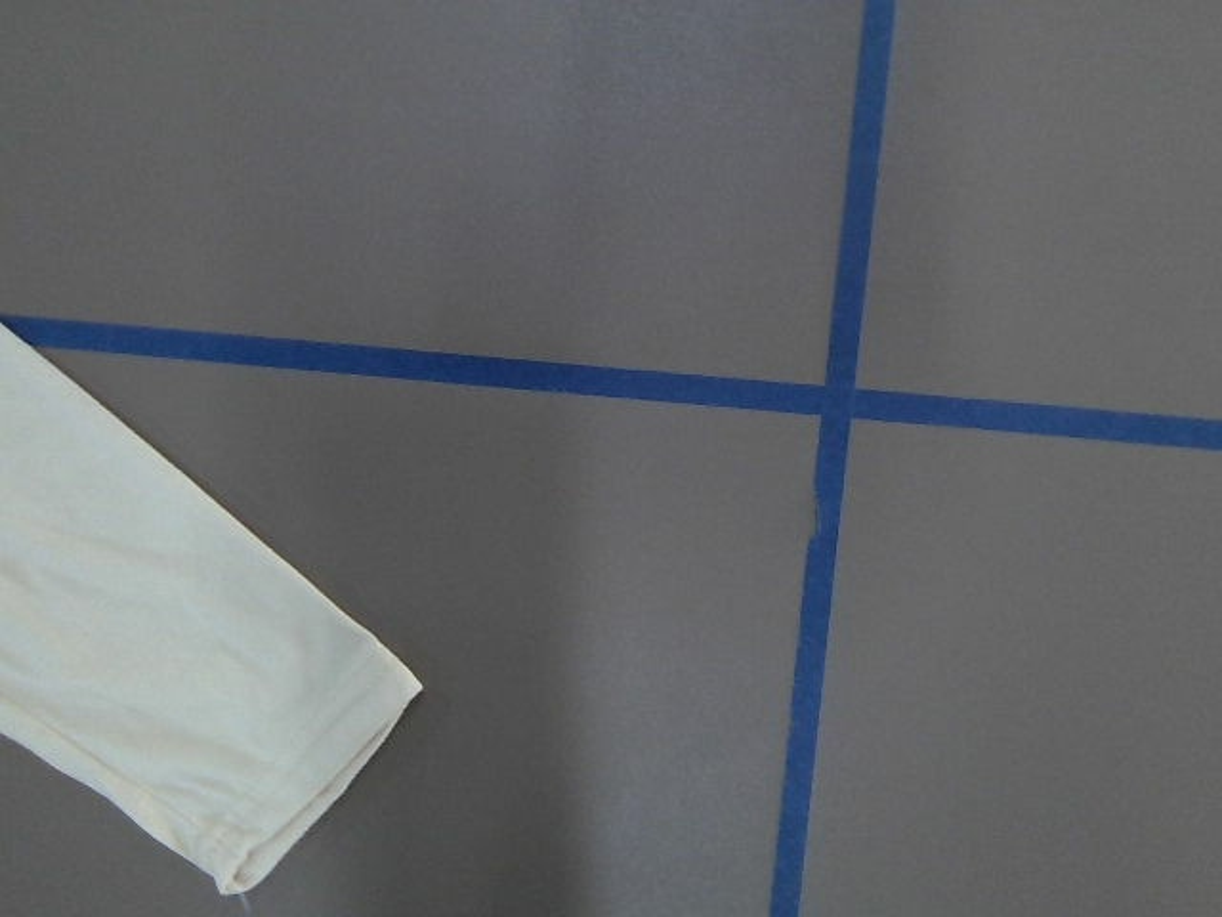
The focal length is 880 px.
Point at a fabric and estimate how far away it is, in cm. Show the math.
Location: (180, 673)
Edges: (20, 741), (216, 504)
Span in the image = √((216 - 20)² + (741 - 504)²) = 308 px
Real span ≈ 10.8 cm
Distance = focal length · real span / span in the image = 880 · 10.8 / 308 = 30.9 cm
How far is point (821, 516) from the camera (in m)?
0.295
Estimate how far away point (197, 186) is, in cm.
29.5
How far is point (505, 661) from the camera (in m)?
0.302
